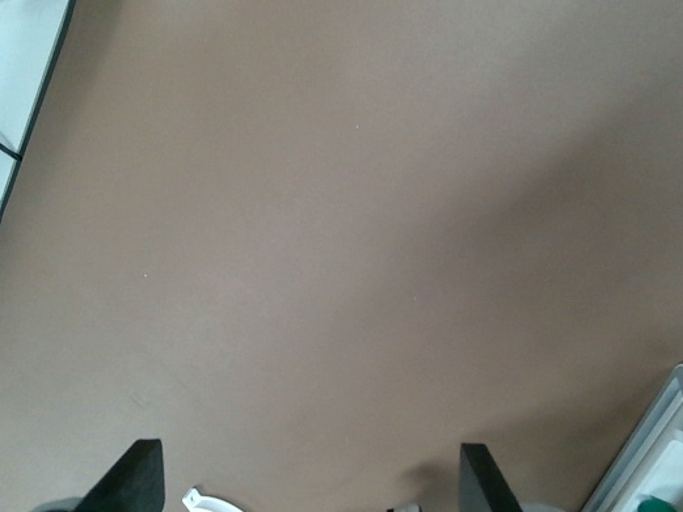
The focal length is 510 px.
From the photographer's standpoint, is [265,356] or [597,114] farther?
[265,356]

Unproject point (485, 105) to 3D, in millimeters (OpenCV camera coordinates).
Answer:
(110, -115, 388)

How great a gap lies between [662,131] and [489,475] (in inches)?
12.91

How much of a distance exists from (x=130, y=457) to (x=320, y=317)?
40.0 centimetres

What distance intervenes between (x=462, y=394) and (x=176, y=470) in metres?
0.482

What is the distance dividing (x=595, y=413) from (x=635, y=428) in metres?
0.035

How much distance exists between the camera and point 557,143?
0.380m

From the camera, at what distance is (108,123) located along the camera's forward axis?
0.532m

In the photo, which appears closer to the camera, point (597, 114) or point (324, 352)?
point (597, 114)

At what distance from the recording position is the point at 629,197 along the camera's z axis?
1.234 ft

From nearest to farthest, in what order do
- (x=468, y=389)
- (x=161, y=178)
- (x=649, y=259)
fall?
(x=649, y=259), (x=468, y=389), (x=161, y=178)

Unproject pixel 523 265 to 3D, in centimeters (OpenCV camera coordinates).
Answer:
(15.5, 0.8, 42.8)

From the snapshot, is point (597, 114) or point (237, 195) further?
point (237, 195)

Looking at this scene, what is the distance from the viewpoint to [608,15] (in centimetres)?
33.6

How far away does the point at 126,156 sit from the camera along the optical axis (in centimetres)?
54.0

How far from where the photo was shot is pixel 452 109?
0.398 meters

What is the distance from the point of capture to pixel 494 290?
447 millimetres

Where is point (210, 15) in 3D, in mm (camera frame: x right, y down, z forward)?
(-112, -207, 440)

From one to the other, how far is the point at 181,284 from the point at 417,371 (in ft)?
0.937

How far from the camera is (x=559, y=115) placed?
372 mm

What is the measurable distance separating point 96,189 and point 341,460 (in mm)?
428

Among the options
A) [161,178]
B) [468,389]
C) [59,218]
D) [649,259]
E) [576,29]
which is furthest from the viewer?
[59,218]

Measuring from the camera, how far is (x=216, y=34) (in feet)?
1.465
